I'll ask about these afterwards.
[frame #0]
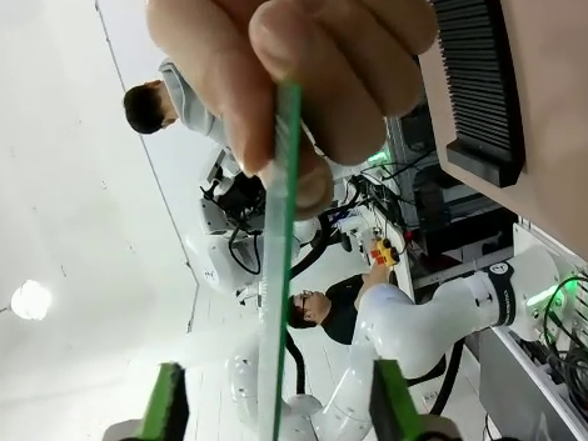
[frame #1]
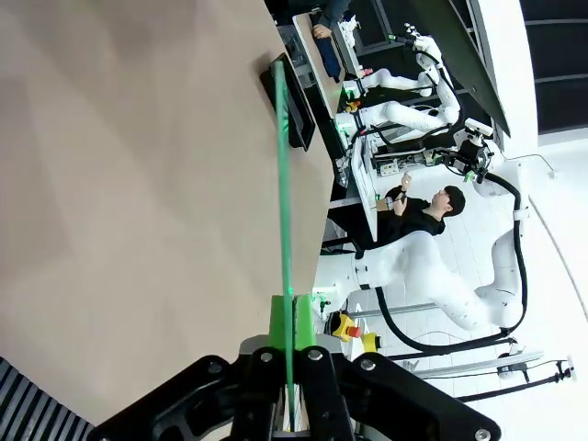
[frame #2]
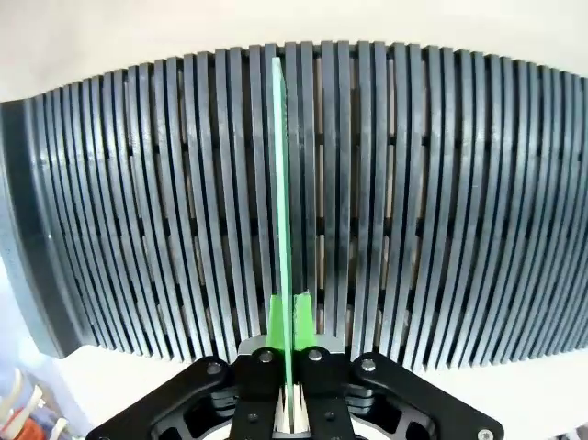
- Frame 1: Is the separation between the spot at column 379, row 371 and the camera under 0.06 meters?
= No.
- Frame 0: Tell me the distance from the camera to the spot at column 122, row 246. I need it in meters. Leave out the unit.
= 5.01
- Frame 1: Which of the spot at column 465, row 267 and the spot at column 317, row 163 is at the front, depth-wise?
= spot at column 317, row 163
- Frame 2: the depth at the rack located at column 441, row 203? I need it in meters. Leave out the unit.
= 0.15
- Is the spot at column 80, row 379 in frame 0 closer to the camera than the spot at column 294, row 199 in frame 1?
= No.
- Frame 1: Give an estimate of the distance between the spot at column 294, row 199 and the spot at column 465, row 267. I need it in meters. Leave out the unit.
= 2.92
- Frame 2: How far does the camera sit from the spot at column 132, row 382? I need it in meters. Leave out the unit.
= 0.23
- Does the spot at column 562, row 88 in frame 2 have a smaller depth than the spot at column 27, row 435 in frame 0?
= Yes.
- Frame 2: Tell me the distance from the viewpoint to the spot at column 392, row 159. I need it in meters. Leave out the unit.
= 0.15
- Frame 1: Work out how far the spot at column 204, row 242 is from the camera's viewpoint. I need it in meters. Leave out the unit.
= 0.35
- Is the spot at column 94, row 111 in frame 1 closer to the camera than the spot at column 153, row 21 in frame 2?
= No.
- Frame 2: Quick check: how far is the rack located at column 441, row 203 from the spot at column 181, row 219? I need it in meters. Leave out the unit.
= 0.13
